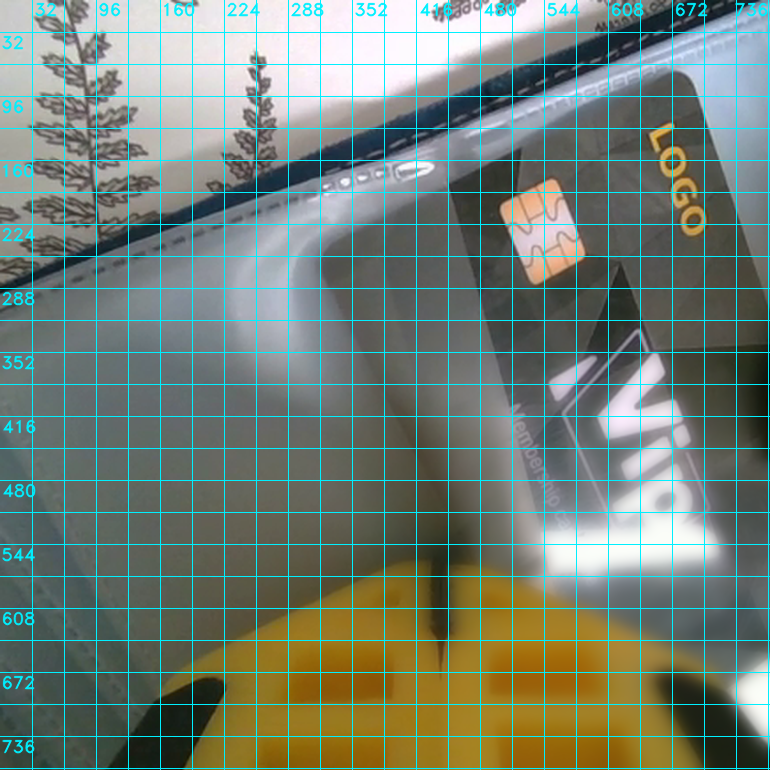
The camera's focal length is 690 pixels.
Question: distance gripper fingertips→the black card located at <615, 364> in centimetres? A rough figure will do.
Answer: roughly 4 centimetres

